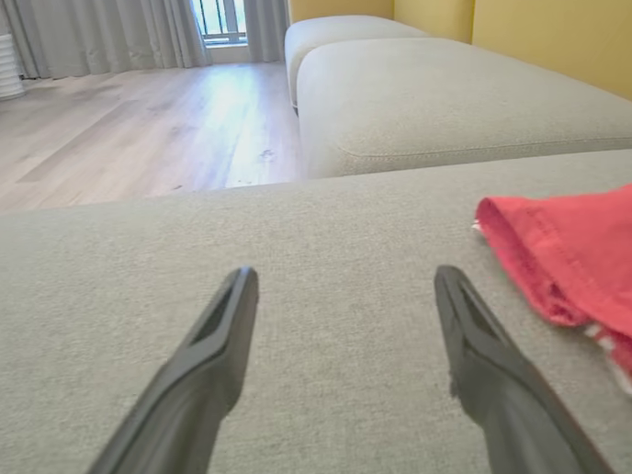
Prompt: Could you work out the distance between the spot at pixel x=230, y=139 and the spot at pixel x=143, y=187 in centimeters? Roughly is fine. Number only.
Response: 49

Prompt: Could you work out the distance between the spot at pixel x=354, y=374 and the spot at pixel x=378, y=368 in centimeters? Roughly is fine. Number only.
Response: 1

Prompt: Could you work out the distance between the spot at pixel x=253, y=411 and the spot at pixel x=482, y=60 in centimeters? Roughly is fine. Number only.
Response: 103

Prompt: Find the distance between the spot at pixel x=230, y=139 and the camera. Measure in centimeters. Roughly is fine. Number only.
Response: 181

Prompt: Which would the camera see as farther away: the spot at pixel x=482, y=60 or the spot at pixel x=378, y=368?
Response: spot at pixel x=482, y=60

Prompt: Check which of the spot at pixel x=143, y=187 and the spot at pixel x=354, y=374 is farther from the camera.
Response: spot at pixel x=143, y=187

